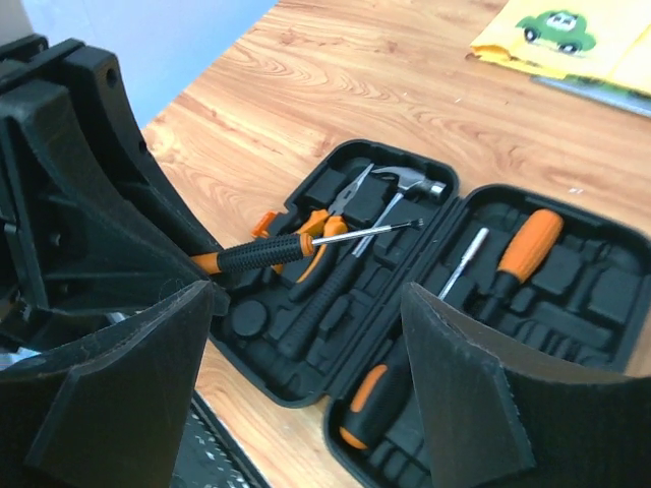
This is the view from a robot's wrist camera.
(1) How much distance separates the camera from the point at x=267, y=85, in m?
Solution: 0.578
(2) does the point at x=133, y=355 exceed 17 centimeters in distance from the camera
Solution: no
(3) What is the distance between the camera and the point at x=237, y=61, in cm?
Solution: 63.9
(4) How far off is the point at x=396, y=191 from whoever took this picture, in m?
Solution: 0.382
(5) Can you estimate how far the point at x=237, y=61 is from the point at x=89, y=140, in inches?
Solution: 21.3
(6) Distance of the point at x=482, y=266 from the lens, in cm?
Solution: 32.1
